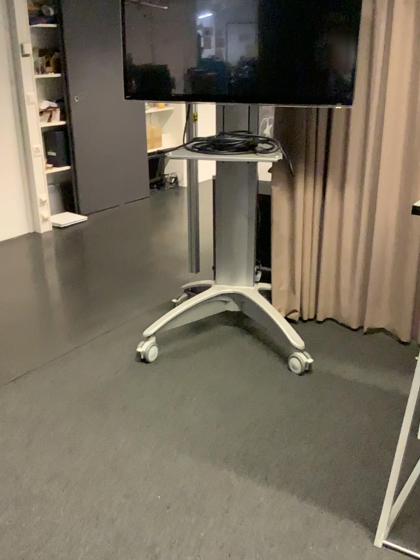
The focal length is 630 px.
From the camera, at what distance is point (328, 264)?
350 centimetres

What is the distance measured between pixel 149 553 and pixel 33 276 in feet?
9.25

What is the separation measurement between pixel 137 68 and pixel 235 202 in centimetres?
82

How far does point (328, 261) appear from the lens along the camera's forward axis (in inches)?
138

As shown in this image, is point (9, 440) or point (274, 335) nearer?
point (9, 440)

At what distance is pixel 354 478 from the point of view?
2285 mm

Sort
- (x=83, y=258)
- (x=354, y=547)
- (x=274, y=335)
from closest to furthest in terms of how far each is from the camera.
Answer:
(x=354, y=547)
(x=274, y=335)
(x=83, y=258)

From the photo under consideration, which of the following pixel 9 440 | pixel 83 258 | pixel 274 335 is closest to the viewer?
pixel 9 440

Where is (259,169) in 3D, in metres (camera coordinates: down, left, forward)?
(-0.52, -0.23, 2.98)

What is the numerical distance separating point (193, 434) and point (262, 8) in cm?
187

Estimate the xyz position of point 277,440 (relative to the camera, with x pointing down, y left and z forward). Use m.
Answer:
(0.64, -0.27, 2.53)

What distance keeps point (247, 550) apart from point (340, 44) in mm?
2159

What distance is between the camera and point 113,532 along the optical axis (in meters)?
2.04

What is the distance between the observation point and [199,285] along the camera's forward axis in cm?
399

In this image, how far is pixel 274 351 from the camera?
10.8ft

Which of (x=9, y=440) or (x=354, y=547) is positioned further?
(x=9, y=440)

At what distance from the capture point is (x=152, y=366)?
312cm

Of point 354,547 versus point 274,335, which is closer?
point 354,547

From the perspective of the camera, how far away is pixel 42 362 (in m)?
3.18

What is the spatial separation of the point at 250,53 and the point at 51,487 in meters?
2.04

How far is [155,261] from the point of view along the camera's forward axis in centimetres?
464

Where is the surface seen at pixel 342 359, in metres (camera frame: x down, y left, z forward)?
(0.40, -0.67, 3.19)

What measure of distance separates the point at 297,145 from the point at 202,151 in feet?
2.03
